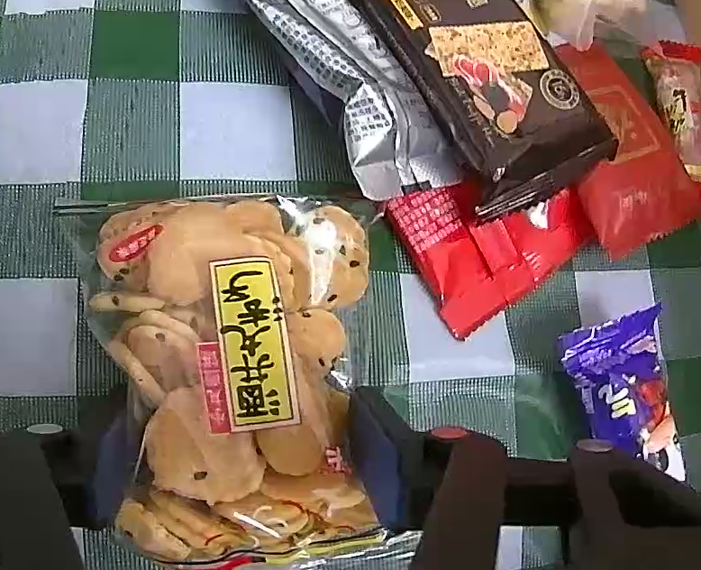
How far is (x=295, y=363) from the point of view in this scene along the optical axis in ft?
0.455

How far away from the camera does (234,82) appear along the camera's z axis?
0.636ft

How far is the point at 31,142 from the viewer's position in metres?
0.173

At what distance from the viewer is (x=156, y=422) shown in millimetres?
128

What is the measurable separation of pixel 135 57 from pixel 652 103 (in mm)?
193

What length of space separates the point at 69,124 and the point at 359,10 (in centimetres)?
9.3

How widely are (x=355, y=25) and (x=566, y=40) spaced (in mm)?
89

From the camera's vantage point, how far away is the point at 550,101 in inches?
7.46

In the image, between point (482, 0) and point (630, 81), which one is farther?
point (630, 81)

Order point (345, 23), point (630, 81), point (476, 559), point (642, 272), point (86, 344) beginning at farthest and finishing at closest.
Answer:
point (630, 81)
point (642, 272)
point (345, 23)
point (86, 344)
point (476, 559)

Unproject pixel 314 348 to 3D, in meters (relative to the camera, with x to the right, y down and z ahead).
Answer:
(-0.008, 0.014, 0.144)

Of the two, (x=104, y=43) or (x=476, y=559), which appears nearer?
(x=476, y=559)

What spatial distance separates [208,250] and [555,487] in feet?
0.275

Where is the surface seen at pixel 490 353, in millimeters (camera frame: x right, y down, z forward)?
(42, 20, 195)

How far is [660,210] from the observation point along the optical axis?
0.212 m

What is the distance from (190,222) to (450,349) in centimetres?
8.8

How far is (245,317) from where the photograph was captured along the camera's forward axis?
0.133 metres

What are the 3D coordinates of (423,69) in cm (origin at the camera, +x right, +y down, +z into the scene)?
(2.2, -6.1, 18.4)

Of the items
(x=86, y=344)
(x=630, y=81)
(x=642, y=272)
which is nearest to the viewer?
(x=86, y=344)

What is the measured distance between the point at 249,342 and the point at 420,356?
7.1 cm

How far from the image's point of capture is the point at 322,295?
0.152 metres

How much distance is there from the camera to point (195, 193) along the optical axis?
0.600ft

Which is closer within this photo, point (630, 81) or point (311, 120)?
point (311, 120)
